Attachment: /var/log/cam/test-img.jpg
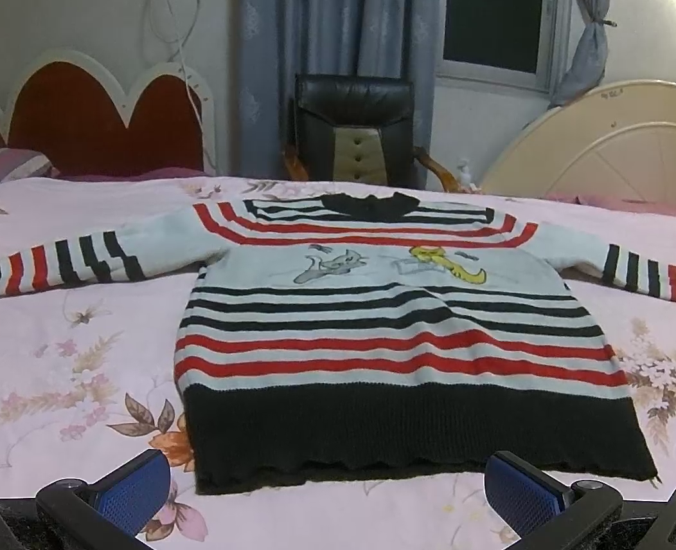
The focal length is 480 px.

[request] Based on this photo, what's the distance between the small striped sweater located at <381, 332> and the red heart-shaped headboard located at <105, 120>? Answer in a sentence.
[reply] My estimate is 1.9 m.
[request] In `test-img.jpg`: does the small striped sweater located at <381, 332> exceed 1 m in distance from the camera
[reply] no
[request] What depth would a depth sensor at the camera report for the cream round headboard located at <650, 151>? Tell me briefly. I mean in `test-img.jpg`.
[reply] Around 1.9 m.
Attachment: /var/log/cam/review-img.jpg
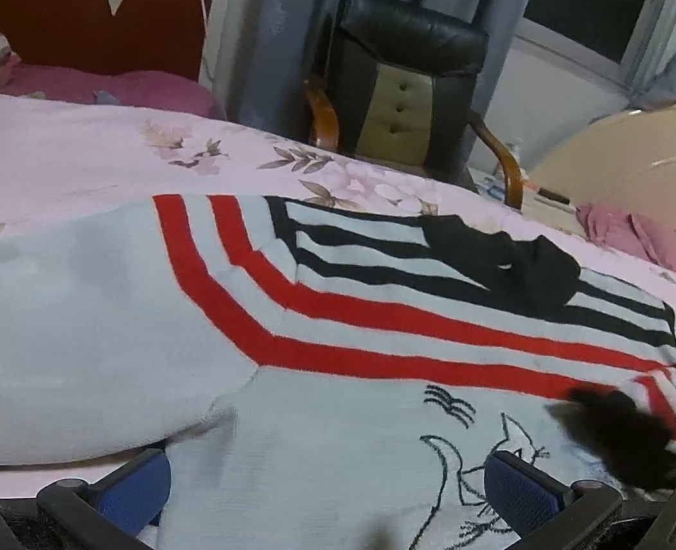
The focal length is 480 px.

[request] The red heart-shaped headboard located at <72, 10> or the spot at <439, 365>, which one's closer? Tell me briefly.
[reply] the spot at <439, 365>
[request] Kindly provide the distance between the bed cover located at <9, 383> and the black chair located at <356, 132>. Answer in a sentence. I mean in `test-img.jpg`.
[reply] The distance is about 1.5 m.
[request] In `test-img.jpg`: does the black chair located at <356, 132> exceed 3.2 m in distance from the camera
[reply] no
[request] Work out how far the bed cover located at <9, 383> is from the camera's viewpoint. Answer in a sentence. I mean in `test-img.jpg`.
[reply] The camera is 0.4 m from the bed cover located at <9, 383>.
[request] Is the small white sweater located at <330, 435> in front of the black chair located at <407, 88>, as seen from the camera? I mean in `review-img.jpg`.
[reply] yes
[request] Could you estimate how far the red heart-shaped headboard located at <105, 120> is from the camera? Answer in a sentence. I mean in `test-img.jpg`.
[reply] Its depth is about 1.8 m.
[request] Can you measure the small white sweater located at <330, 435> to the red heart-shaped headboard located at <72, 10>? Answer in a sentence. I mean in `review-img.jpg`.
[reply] It comes to 1.7 m.
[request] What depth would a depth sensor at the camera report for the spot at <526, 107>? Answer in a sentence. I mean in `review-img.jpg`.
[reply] The spot at <526, 107> sits about 1.6 m away.
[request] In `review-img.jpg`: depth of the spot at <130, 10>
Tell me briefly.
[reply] Depth: 1.3 m.
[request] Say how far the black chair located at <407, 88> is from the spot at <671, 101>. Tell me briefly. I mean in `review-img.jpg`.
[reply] ~1.0 m
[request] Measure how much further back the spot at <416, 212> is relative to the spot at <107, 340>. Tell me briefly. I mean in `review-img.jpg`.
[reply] Estimated 0.2 m.
